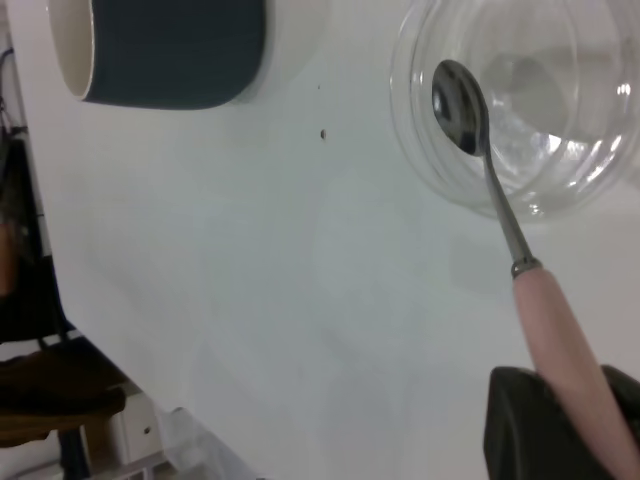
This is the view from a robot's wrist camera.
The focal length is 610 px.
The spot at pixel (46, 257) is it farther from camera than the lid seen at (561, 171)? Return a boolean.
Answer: true
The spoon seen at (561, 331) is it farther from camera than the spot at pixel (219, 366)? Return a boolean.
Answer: false
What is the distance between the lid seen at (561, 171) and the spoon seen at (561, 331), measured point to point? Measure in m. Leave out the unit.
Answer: 0.094
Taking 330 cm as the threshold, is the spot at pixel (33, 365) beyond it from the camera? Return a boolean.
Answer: false
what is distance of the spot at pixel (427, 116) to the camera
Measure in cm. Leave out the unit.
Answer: 23.7
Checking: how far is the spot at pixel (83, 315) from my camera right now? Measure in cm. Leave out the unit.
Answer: 78.2
